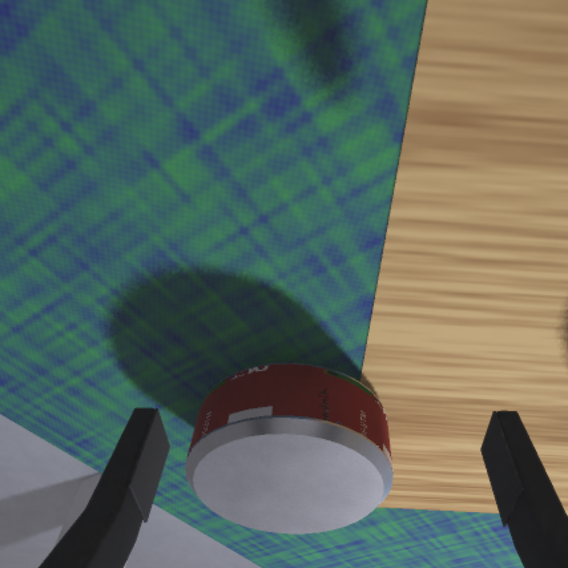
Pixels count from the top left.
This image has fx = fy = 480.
### To grab the can, do I steer left or right?
Left.

### Lateral offset direction of the point at (298, 353) relative to the TCP: left or right?
Left.

### Compute the depth of the can in camera coordinates.
17.6 cm.

### What distance separates the point at (298, 353) from the camera?
19.4 cm.

### Report fingertip-to-point at (434, 77) range.
9.8 cm.

